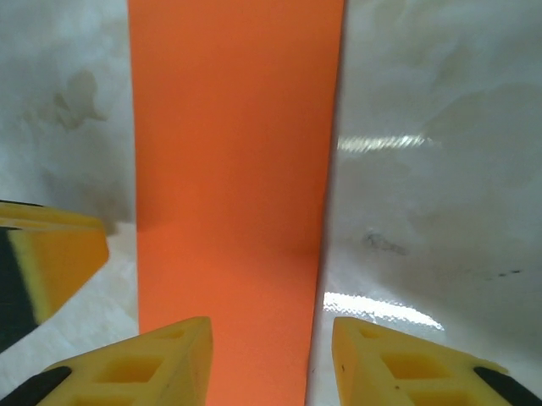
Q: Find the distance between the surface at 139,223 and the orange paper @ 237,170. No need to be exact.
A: 3 inches
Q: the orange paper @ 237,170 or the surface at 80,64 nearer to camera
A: the orange paper @ 237,170
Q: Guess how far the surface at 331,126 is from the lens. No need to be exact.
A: 4 inches
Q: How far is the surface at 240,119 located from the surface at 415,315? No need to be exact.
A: 4 inches
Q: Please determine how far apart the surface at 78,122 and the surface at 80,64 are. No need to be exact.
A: 1 inch
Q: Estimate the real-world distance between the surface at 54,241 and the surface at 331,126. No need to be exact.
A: 4 inches
